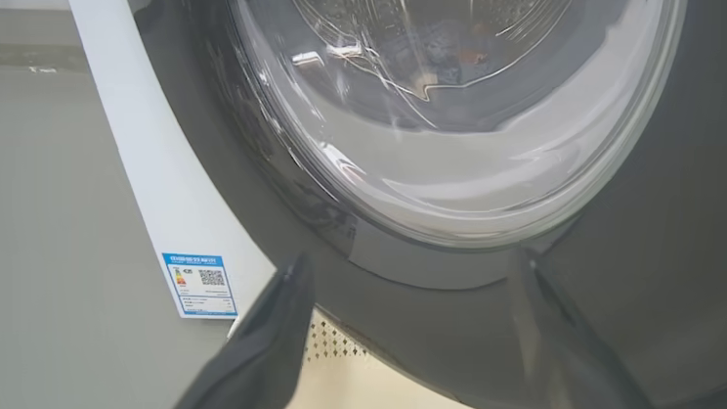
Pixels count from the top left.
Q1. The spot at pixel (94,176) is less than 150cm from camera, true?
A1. yep

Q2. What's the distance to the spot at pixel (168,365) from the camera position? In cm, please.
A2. 60.7cm

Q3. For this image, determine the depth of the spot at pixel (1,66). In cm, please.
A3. 117.5cm

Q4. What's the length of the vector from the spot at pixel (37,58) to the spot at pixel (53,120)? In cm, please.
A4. 22.2cm

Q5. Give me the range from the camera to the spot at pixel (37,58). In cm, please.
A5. 114.8cm

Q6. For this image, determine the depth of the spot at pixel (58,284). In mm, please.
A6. 708mm

